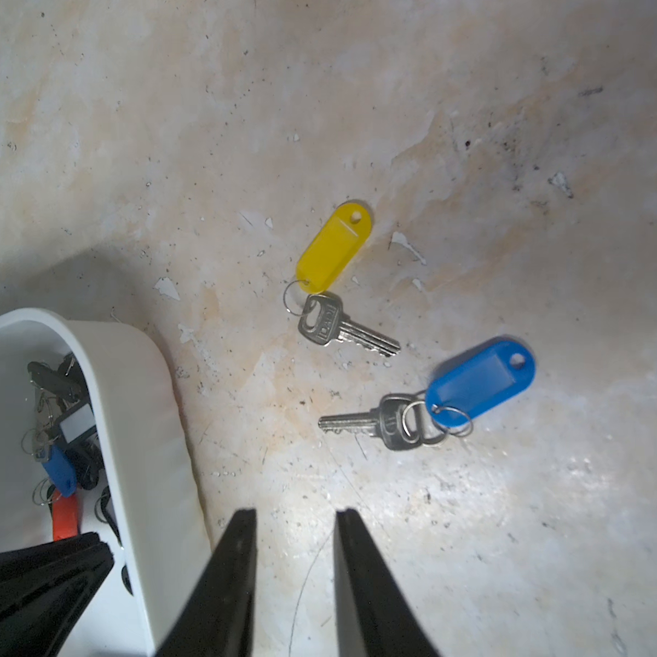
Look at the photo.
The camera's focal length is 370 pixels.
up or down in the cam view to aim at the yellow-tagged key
Up
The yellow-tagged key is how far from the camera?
7 inches
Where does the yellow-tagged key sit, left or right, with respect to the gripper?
Right
